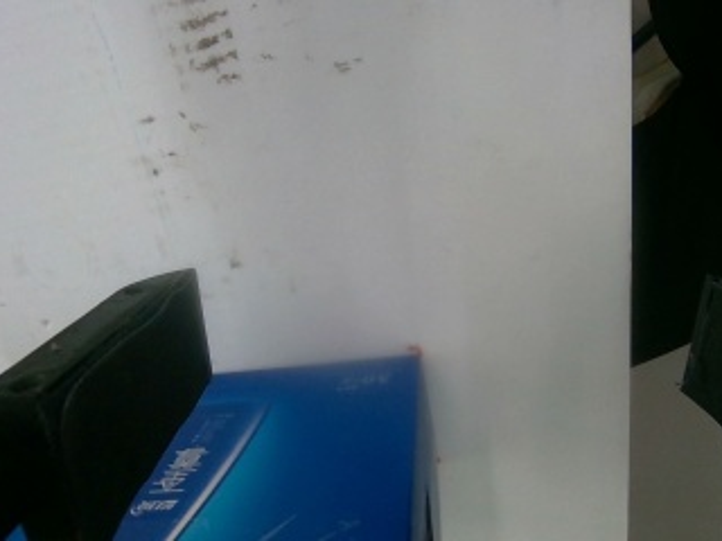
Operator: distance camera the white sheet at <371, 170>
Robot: 30.3 cm.
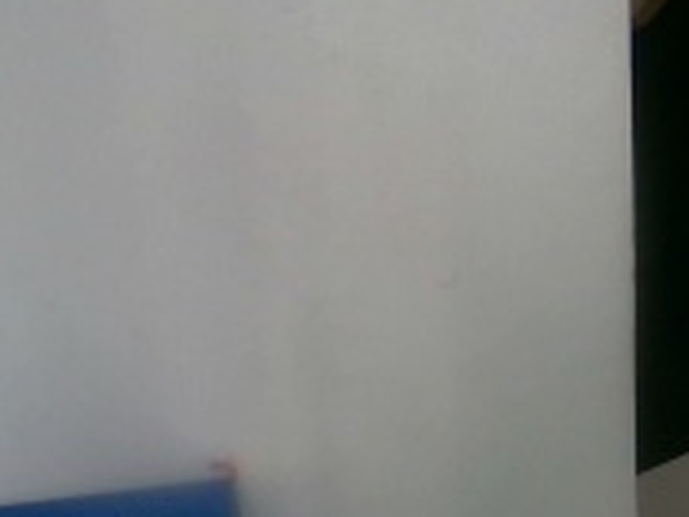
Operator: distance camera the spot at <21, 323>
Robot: 26.8 cm.
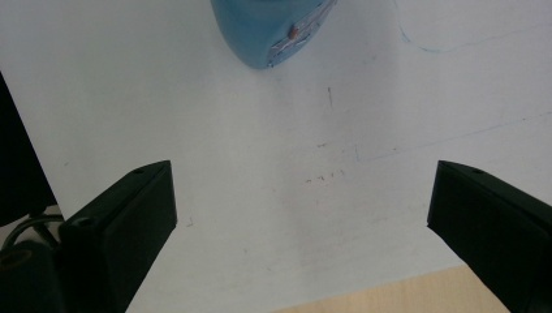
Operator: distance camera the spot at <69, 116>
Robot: 21.8 cm.
